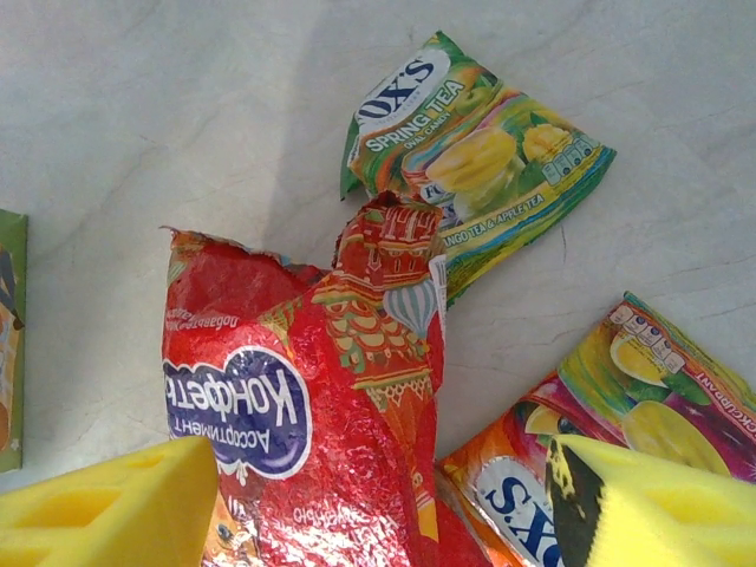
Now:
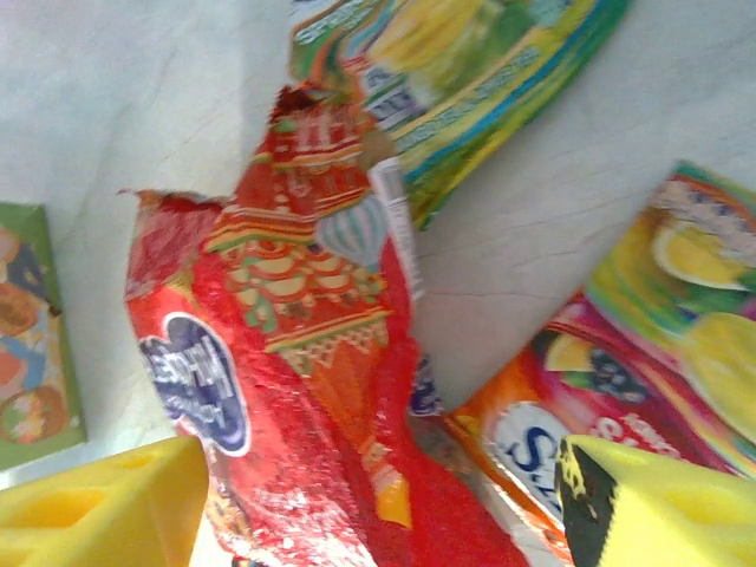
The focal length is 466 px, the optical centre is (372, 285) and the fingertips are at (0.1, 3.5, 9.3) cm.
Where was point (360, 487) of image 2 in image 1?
[410, 504]
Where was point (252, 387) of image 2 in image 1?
[328, 416]
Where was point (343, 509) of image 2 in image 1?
[395, 522]
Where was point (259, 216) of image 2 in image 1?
[355, 282]
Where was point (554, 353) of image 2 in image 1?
[531, 419]
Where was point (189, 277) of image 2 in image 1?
[289, 319]
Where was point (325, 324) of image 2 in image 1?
[397, 372]
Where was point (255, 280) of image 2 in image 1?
[352, 331]
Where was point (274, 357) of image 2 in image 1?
[359, 393]
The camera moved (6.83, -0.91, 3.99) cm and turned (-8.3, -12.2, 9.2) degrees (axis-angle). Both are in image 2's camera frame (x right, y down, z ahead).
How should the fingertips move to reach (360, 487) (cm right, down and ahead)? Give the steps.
Same point in image 1: (410, 504)
Lens distortion: small
Corrected for the turn = (410, 504) rotated by (8.3, 12.2, -9.2) degrees = (538, 418)
Disparity in x = 538 - 360 = 178 px
Pixels from centre = 538 - 372 = 166 px
Depth = (focal length * move right - pixels from centre * move ahead) / disparity = (466 * 6.83 - 166 * 3.99) / 178 = (3182.78 - 662.34) / 178 = 2520.44 / 178 = 14.2 cm
Right of the camera = (x - centre x) * depth / focal length = (360 - 372) * 14.2 / 466 = -0.4 cm
Down from the camera = (y - centre y) * depth / focal length = (487 - 285) * 14.2 / 466 = 6.2 cm
Offset = (right, down, depth) - fingertips = (-0.4, 6.2, 14.2) - (0.1, 3.5, 9.3) = (-0.5, 2.7, 4.9) cm
Is that point where the fingertips would close? no
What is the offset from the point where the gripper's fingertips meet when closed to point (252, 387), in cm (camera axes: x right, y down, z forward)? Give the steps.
Same point in image 1: (328, 416)
Lens distortion: small
Corrected for the turn = (328, 416) rotated by (8.3, 12.2, -9.2) degrees = (443, 344)
Disparity in x = 443 - 252 = 191 px
Pixels from centre = 443 - 372 = 71 px
Depth = (focal length * move right - pixels from centre * move ahead) / disparity = (466 * 6.83 - 71 * 3.99) / 191 = (3182.78 - 283.29) / 191 = 2899.49 / 191 = 15.2 cm
Right of the camera = (x - centre x) * depth / focal length = (252 - 372) * 15.2 / 466 = -3.9 cm
Down from the camera = (y - centre y) * depth / focal length = (387 - 285) * 15.2 / 466 = 3.3 cm
Offset = (right, down, depth) - fingertips = (-3.9, 3.3, 15.2) - (0.1, 3.5, 9.3) = (-4.0, -0.2, 5.9) cm
Is that point where the fingertips would close? no
